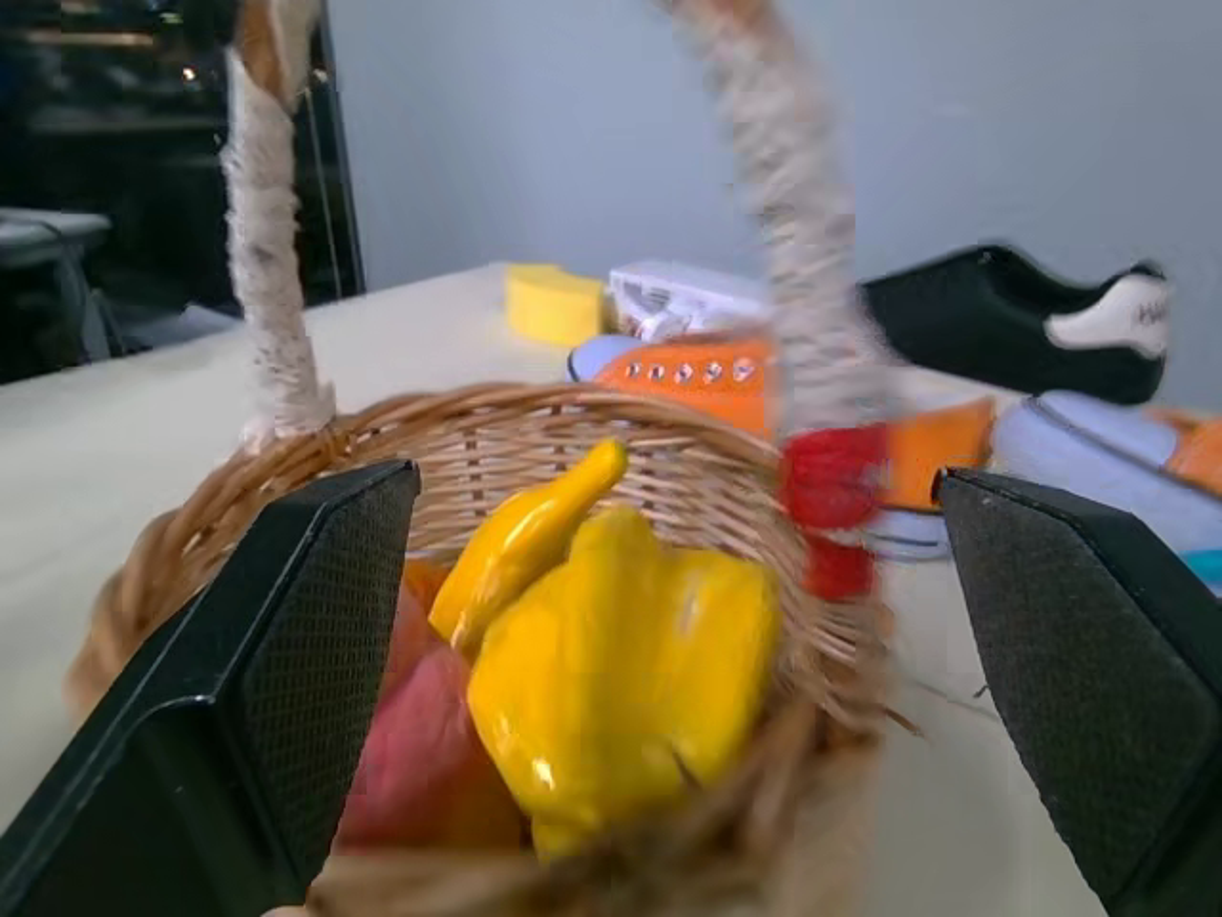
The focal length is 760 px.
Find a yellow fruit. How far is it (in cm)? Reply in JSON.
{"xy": [623, 679], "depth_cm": 15.5}
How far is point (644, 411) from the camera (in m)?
0.26
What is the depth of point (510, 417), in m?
0.28
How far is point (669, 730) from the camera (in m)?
0.15
